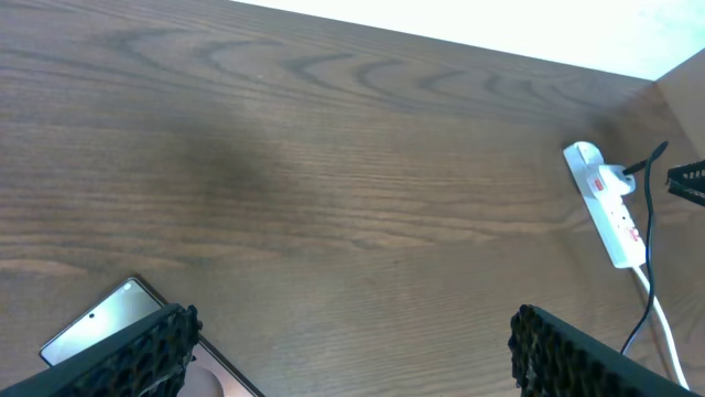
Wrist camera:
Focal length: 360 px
Prompt: How far would I have to move to get from the point at (38, 20) to the point at (221, 319) in a straight line in m? Answer in JSON.
Response: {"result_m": 0.359}

Prompt: How far would I have to move to get from the point at (107, 261) to the point at (67, 215) in a straight line in m? Answer in JSON.
Response: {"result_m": 0.054}

Prompt: How far would I have to move to get from the point at (449, 42) to the point at (629, 234) in a straight line in m? Answer in JSON.
Response: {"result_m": 0.415}

